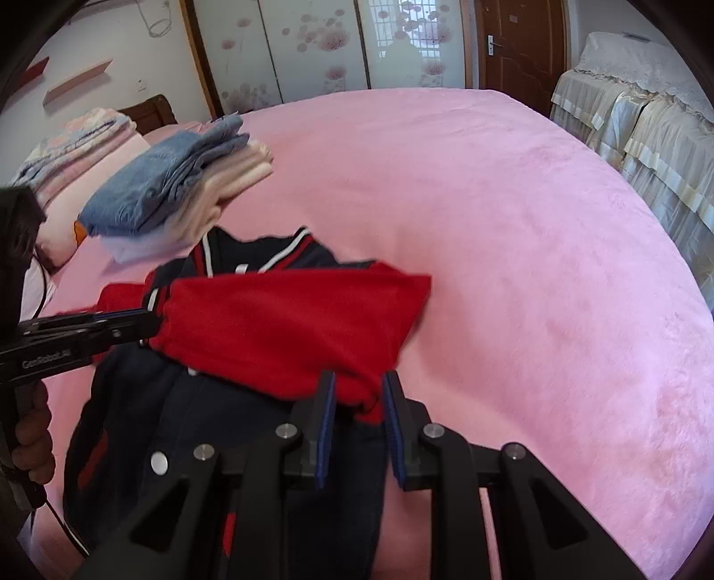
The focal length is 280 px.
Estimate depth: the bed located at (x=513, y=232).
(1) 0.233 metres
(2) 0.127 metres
(1)
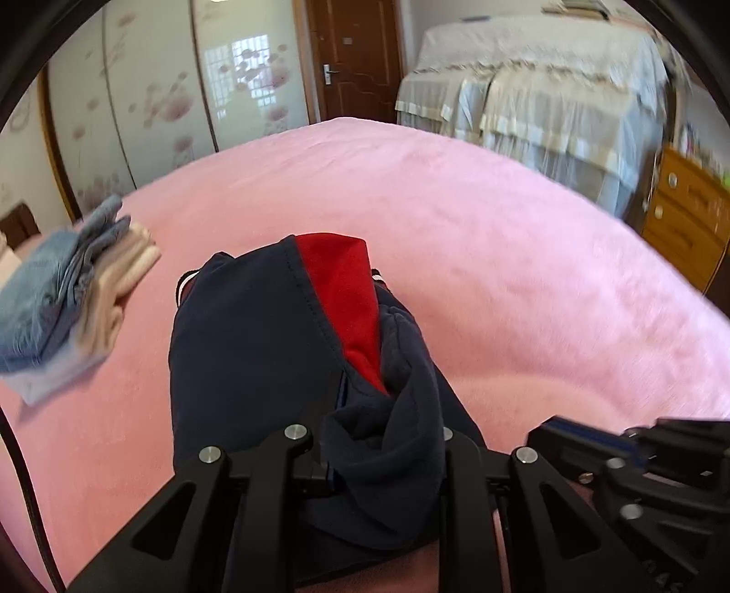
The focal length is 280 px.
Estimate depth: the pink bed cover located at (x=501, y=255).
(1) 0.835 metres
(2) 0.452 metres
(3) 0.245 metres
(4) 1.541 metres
(3)
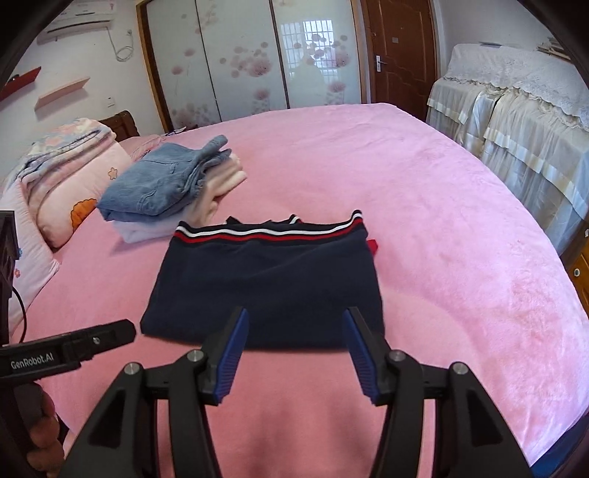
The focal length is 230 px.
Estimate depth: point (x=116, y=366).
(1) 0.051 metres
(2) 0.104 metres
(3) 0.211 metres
(3)
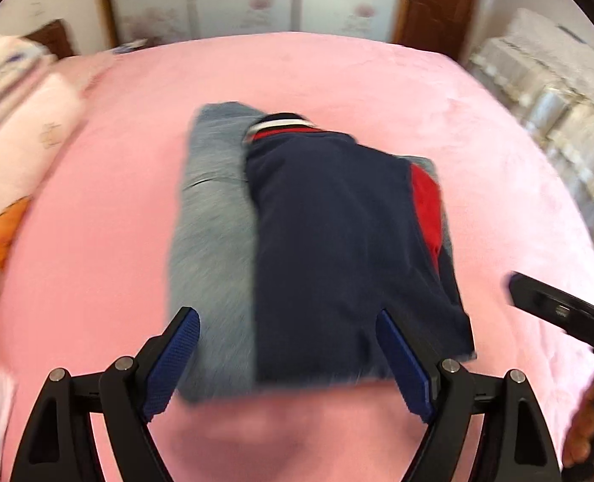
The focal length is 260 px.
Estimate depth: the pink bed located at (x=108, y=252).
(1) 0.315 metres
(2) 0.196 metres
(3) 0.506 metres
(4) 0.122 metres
(1)
